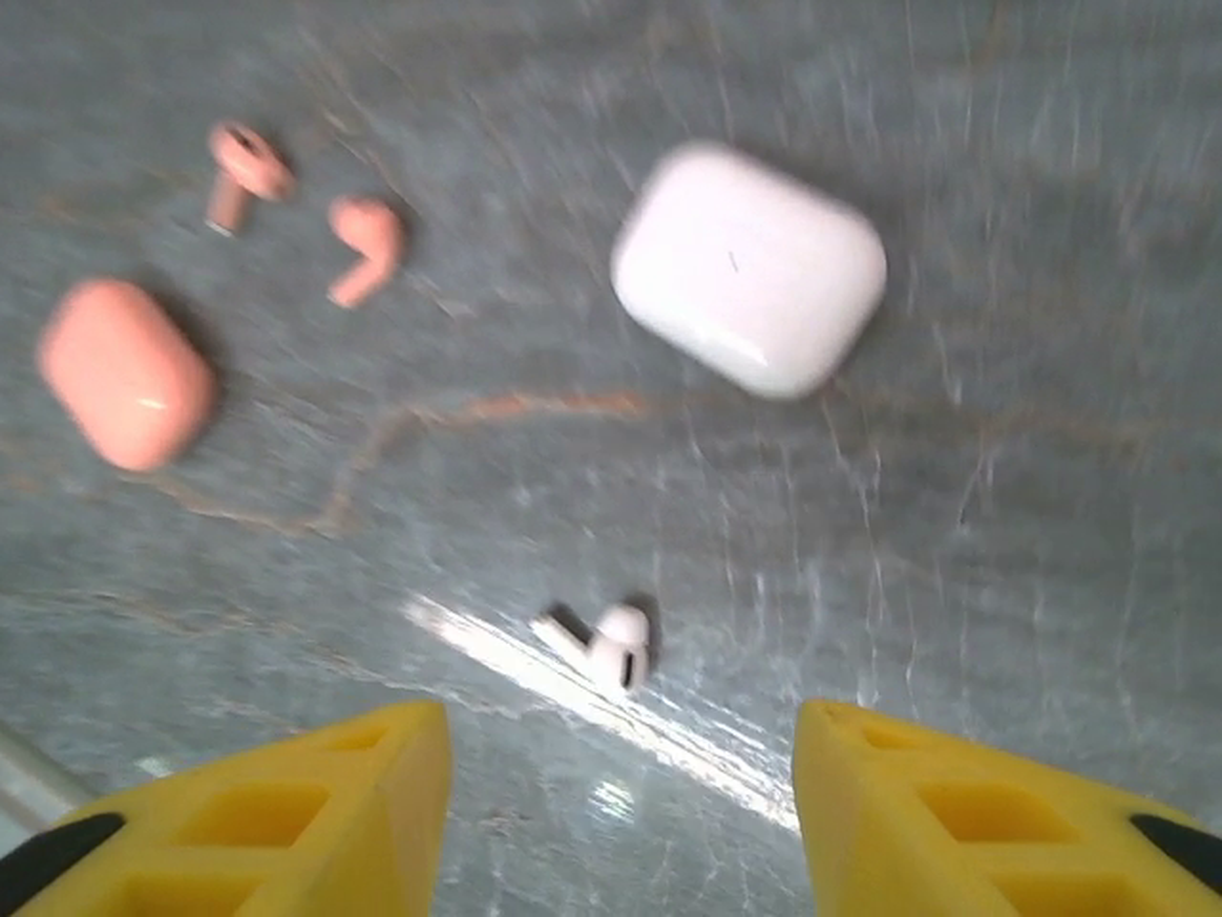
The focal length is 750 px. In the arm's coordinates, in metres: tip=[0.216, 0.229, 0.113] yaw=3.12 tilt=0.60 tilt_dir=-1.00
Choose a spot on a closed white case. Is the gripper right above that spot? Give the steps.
Closed white case: at (749, 270)
Spot straight below the gripper: (760, 606)
Error right in the picture ≈ 0.001 m
Error up in the picture ≈ 0.078 m
Picture right, in the arm's axes = (cos(yaw), sin(yaw)) = (cos(3.12), sin(3.12)) = (-1.000, 0.022)
Picture up, in the arm's axes = (-sin(yaw), cos(yaw)) = (-0.022, -1.000)
Move = error right · picture right + error up · picture up = 0.001 · (-1.000, 0.022) + 0.078 · (-0.022, -1.000) = (-0.003, -0.078) m
Target = tip + move = (0.216, 0.229) + (-0.003, -0.078) = (0.213, 0.151) m
Length of the move = √((-0.003)² + (-0.078)²) = 0.078 m
Lined up (within 0.02 m)? 0.078 ≥ 0.02, so no
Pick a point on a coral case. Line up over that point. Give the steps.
Coral case: at (125, 373)
Spot straight below the gripper: (760, 606)
Error right in the picture ≈ -0.191 m
Error up in the picture ≈ 0.065 m
Picture right, in the arm's axes = (cos(yaw), sin(yaw)) = (cos(3.12), sin(3.12)) = (-1.000, 0.022)
Picture up, in the arm's axes = (-sin(yaw), cos(yaw)) = (-0.022, -1.000)
Move = error right · picture right + error up · picture up = -0.191 · (-1.000, 0.022) + 0.065 · (-0.022, -1.000) = (0.190, -0.069) m
Target = tip + move = (0.216, 0.229) + (0.190, -0.069) = (0.406, 0.160) m
Length of the move = √(0.190² + (-0.069)²) = 0.202 m
Lined up before moving (within 0.02 m)? 0.202 ≥ 0.02, so no
